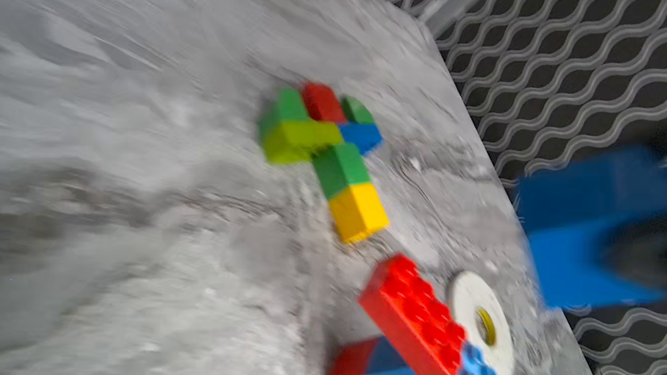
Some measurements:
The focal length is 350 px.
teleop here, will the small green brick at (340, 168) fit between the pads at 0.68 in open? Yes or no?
no
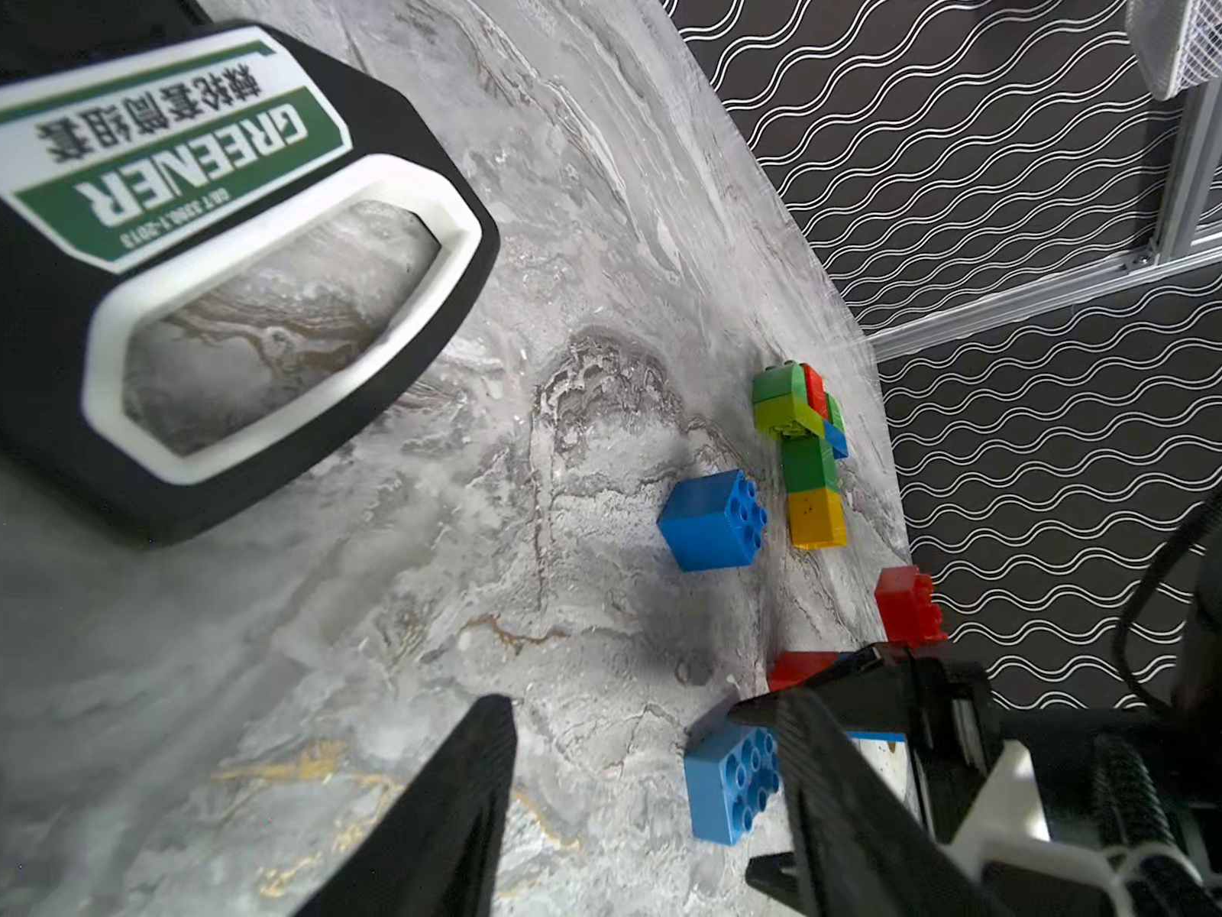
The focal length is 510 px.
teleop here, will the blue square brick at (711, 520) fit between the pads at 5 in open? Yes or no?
yes
